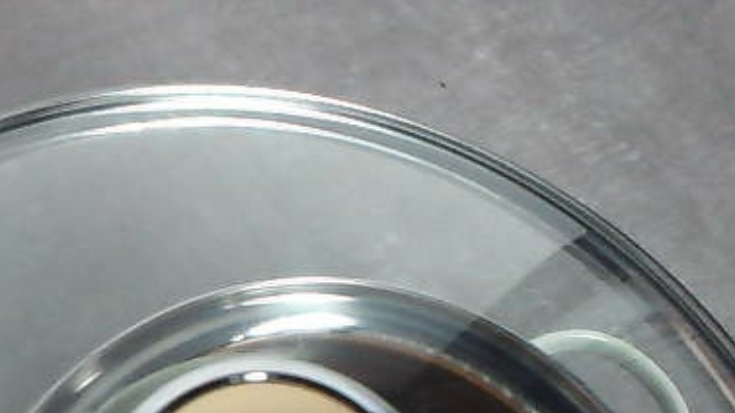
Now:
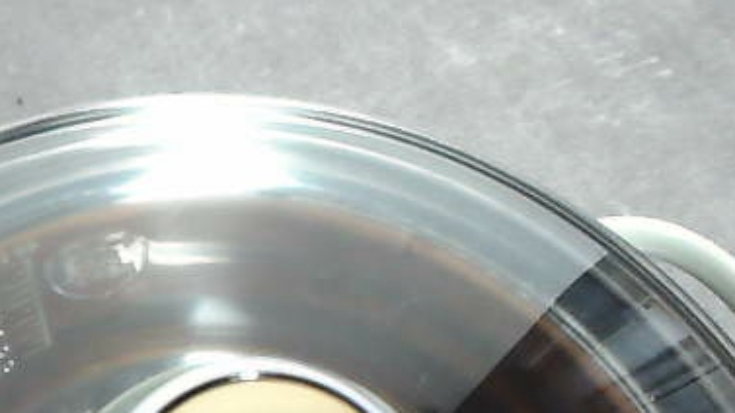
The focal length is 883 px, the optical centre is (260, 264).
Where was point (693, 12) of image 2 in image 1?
[655, 100]
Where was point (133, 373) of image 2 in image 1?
out of view
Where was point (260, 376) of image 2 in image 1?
moved
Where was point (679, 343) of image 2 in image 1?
out of view
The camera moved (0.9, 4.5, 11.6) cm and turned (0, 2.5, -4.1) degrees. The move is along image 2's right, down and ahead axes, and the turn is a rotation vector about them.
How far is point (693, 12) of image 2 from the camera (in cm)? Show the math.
In image 1: (655, 100)
Lens distortion: small
Without the rotation = (655, 100) rotated by (0, -2.5, 4.1) degrees = (620, 130)
Shift in y = 130 - 12 = 118 px
Pixels from centre = 130 - 264 = -134 px
Depth = (focal length * move down - pixels from centre * move ahead) / shift = (883 * 4.5 - (-134) * 11.6) / 118 = (3973.5 - (-1554.4)) / 118 = 5527.9 / 118 = 46.8 cm
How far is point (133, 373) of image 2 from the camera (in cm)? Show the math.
In image 1: out of view, so can't triangulate
Estimated depth: about 21.9 cm
